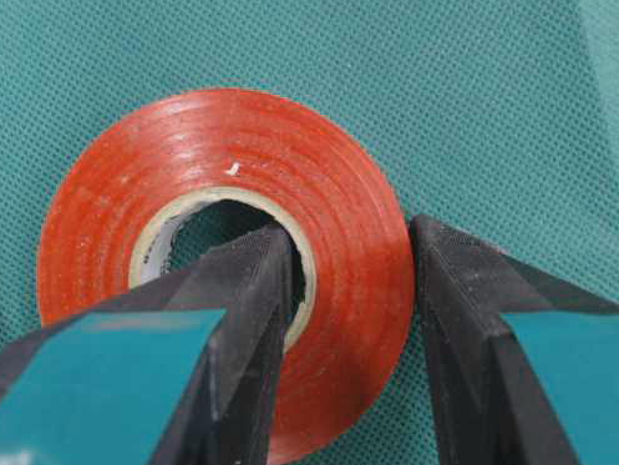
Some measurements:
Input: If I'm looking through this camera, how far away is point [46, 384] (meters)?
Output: 0.083 m
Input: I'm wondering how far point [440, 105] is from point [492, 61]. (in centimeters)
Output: 1.4 cm
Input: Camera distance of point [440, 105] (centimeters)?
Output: 16.4 cm
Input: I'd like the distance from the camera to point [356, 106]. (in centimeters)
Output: 16.6 cm
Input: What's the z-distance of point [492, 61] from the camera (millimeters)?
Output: 163 mm
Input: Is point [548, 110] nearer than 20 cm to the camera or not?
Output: Yes
